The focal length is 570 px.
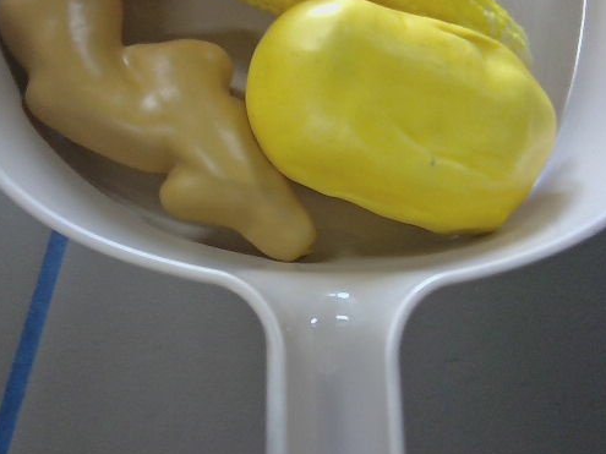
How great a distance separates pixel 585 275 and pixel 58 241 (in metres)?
0.302

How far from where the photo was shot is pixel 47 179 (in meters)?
0.161

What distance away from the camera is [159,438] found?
0.290m

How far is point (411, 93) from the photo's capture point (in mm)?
149

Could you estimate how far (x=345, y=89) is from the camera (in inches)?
5.76

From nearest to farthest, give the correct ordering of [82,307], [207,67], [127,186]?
[207,67] → [127,186] → [82,307]

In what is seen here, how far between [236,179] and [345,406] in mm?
71

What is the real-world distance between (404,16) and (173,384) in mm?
221

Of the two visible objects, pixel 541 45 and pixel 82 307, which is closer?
pixel 541 45

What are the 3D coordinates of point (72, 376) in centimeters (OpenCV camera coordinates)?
(-11.9, 7.7, 29.3)

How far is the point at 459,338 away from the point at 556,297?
6.4 cm

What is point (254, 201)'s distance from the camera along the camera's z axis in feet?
0.537

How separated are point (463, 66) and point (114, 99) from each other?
0.321 feet

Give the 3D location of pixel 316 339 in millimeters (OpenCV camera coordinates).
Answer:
(3, 25, 128)

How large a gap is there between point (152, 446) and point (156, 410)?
0.017m

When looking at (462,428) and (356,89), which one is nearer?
(356,89)

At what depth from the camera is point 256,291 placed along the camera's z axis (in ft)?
0.431

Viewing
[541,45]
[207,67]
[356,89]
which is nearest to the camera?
[356,89]

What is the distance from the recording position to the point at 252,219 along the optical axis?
6.54 inches

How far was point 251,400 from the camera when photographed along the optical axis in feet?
0.982

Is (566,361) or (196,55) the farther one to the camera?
(566,361)

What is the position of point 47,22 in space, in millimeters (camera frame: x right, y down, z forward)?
(-74, -59, 161)

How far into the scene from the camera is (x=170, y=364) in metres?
0.300
